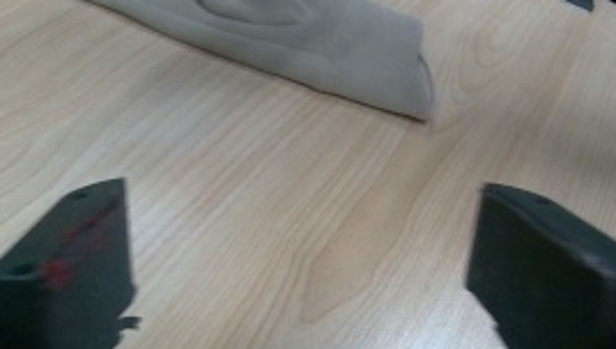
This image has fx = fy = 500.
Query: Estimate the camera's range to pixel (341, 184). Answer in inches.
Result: Approximately 9in.
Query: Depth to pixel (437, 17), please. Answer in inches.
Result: About 13in from the camera.
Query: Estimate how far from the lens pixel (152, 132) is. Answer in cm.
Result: Roughly 21cm from the viewpoint.
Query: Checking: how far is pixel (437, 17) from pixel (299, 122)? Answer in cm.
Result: Best guess: 14cm.
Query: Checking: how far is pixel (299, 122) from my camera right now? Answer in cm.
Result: Its depth is about 24cm.
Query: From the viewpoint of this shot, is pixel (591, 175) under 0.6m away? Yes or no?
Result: yes
